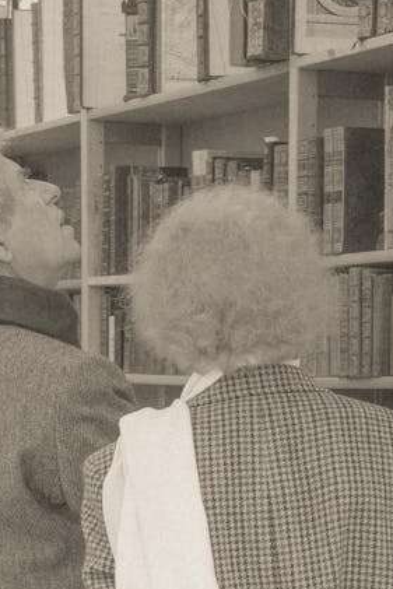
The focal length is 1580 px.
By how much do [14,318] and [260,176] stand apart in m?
1.12

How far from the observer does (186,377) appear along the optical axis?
326cm

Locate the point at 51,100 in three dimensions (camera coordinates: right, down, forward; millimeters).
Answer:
(-351, -468, 3872)

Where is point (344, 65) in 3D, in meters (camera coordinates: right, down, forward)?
(0.26, -0.41, 2.84)

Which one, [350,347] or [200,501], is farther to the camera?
[350,347]

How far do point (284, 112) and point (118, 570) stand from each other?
1.97 m

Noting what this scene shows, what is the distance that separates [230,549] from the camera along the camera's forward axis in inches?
61.6

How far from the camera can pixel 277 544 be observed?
1559 millimetres

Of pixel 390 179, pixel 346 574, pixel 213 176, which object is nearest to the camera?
pixel 346 574

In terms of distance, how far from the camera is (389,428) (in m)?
1.59

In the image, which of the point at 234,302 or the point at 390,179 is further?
the point at 390,179

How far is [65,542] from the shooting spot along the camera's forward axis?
78.4 inches

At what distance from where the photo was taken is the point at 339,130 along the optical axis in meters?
2.78

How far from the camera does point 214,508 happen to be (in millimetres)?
1573

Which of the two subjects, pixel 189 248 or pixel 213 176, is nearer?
pixel 189 248

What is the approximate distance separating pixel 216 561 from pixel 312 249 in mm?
356

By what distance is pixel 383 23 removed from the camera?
2645mm

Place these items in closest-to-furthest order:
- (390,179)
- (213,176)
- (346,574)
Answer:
(346,574), (390,179), (213,176)

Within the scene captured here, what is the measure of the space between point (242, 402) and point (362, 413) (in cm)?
12

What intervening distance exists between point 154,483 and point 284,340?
21cm

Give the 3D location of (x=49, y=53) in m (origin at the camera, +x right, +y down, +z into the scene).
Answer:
(-0.35, -0.58, 3.87)

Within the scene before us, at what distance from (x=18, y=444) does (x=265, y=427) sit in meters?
0.46

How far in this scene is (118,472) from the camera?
5.34 feet
